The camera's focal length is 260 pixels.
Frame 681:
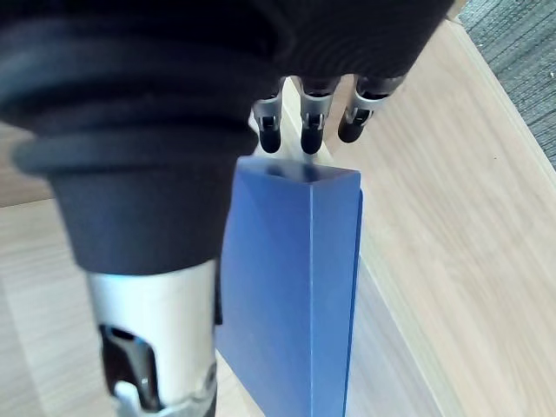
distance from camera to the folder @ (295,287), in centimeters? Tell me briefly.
I'd estimate 14.3 cm.

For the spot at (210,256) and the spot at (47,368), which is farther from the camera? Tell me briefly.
The spot at (47,368) lies farther out.

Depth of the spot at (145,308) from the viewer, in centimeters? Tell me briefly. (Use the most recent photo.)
Maybe 6.1 cm.

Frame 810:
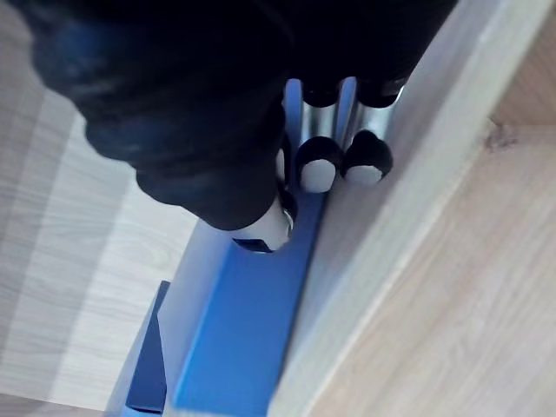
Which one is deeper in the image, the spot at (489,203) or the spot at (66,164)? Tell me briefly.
The spot at (489,203) sits farther back.

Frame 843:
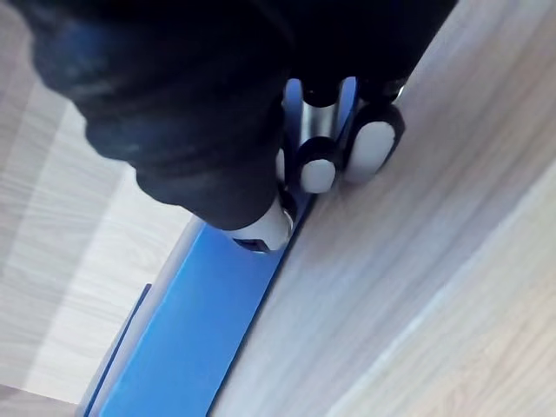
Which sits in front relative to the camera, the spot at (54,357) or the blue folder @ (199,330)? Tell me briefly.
It looks like the blue folder @ (199,330) is nearer.

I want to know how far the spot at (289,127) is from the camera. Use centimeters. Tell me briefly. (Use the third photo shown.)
The camera is 11.5 cm from the spot at (289,127).

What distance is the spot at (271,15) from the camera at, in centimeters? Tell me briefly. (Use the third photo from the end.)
The spot at (271,15) sits about 5.1 cm away.

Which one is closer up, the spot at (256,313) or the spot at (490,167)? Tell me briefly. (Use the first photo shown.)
The nearer one is the spot at (256,313).

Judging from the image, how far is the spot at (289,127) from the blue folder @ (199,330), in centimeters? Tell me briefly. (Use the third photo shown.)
Close to 11.0 cm.

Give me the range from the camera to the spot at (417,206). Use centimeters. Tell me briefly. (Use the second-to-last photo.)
The camera is 11.9 cm from the spot at (417,206).

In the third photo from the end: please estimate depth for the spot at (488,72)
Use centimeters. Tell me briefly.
Estimated at 41.5 cm.

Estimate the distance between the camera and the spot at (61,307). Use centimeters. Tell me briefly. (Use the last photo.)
About 38.3 cm from the camera.

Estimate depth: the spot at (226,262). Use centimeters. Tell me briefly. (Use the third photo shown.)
Depth: 12.6 cm.

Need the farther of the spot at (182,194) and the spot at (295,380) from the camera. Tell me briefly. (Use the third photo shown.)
The spot at (295,380).

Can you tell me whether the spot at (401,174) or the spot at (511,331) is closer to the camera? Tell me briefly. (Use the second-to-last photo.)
The spot at (401,174), it seems.

